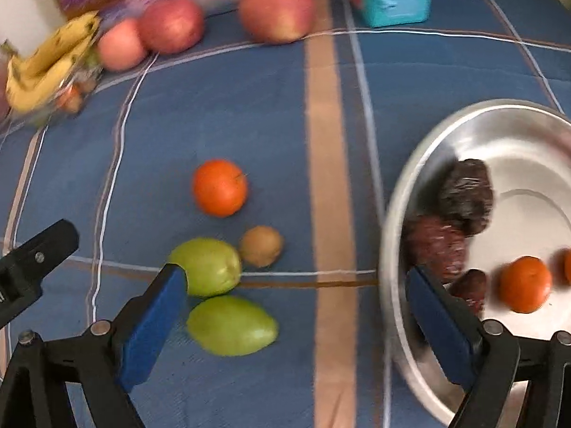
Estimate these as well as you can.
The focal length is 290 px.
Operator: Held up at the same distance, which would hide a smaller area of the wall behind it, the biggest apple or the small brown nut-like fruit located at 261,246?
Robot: The small brown nut-like fruit
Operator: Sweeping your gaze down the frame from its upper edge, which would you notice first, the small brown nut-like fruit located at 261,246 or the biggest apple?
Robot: The biggest apple
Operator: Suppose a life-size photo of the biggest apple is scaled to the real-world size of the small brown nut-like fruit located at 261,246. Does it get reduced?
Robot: Yes
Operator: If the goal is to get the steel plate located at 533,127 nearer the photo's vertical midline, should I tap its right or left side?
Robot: Right
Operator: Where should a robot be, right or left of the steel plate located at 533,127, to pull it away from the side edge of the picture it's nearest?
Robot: Left
